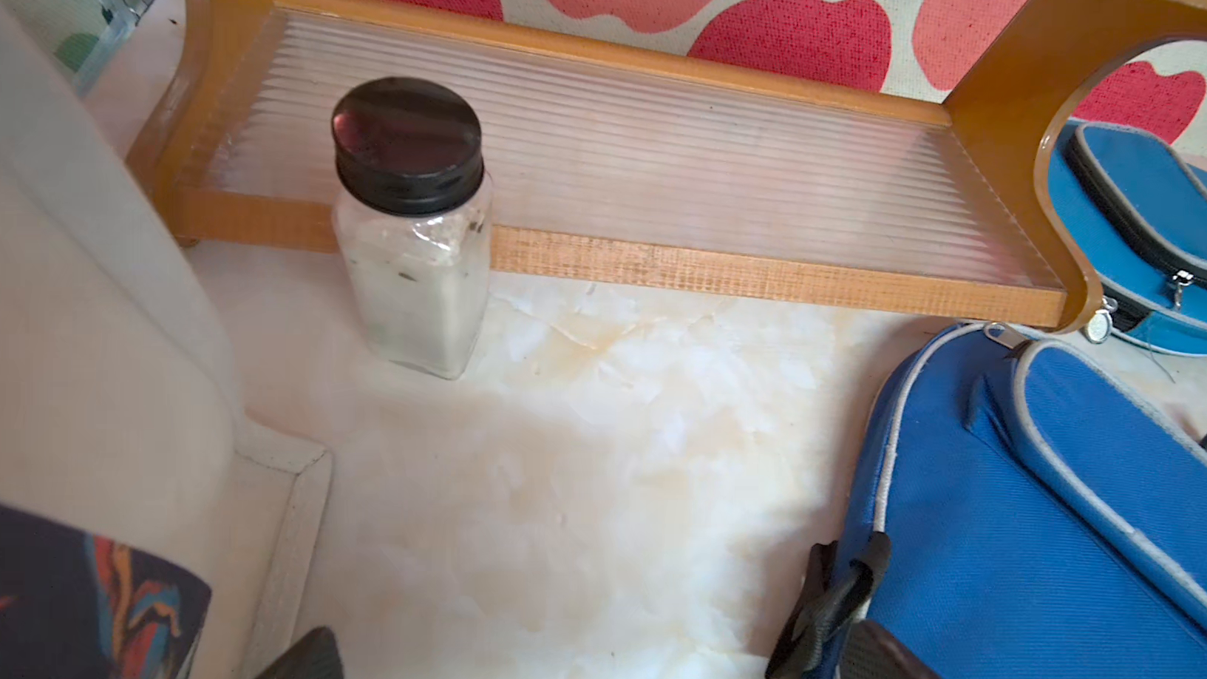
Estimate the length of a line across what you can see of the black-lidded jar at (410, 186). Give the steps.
Physical size ≈ 10.3 cm
Endpoints: (407, 77), (417, 370)
Apparent size = √((417 − 407)² + (370 − 77)²) = 293 px
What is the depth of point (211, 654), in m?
0.160
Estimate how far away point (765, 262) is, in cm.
25.3
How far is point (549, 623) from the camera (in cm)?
18.4
